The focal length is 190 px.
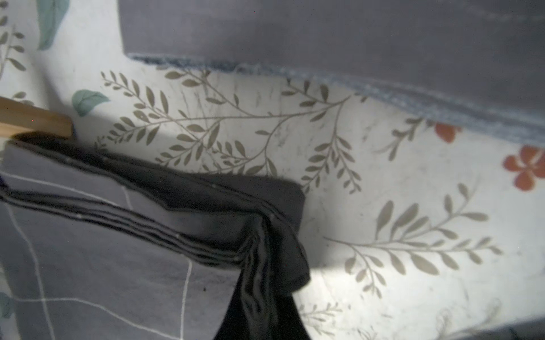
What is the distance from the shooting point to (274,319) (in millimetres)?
62

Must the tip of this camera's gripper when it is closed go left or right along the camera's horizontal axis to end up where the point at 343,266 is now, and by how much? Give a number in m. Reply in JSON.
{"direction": "right", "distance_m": 0.037}

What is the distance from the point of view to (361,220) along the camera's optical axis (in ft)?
0.283

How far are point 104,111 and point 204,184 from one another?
63mm

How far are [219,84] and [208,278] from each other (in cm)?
9.0

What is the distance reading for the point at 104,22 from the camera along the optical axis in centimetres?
8.6

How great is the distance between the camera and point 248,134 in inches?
3.41

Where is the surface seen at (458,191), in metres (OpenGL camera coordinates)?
(0.077, -0.009, -0.076)

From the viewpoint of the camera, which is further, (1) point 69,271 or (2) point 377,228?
(1) point 69,271

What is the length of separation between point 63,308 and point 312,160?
0.172 m

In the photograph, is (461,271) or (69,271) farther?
(69,271)

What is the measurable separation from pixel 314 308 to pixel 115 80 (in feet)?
0.486

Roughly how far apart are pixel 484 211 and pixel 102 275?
0.600 feet

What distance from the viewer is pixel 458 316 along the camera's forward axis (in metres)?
0.088

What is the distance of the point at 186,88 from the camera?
87mm

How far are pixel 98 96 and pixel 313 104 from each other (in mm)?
105

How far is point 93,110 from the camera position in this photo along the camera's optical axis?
0.321 feet

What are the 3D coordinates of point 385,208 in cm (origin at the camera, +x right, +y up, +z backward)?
(5.2, -1.7, -8.3)

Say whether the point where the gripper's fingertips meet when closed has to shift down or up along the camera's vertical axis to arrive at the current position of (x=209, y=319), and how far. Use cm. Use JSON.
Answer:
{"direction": "down", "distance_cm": 2.8}

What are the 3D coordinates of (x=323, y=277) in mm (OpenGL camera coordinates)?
(29, -52, -97)

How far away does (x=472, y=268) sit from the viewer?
0.268 feet

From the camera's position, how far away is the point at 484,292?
83mm

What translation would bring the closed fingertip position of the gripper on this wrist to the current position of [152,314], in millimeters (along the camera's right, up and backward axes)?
(-65, -28, -13)

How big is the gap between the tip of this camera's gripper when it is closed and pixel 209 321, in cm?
4.5
